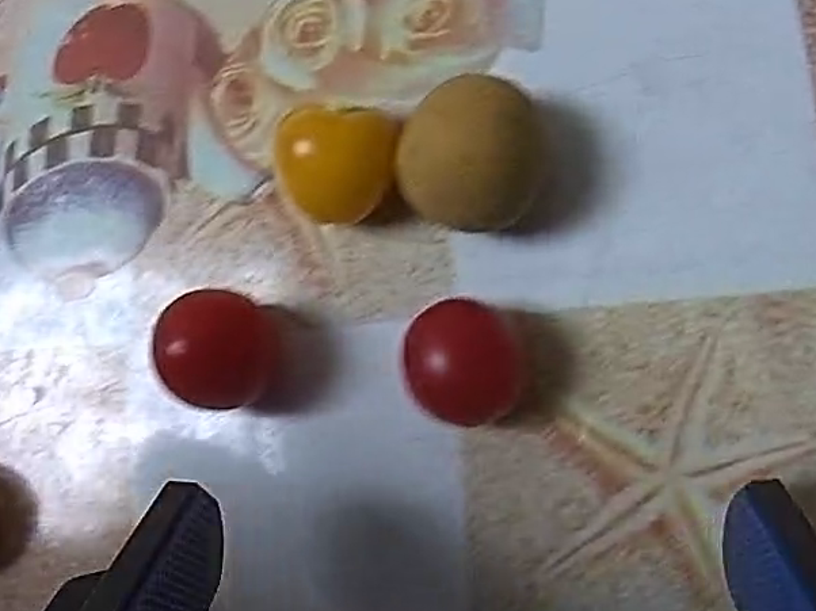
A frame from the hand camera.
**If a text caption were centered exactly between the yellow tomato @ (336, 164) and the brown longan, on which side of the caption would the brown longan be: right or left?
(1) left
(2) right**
(2)

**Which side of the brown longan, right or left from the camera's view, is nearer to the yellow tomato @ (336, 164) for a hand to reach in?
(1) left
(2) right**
(1)

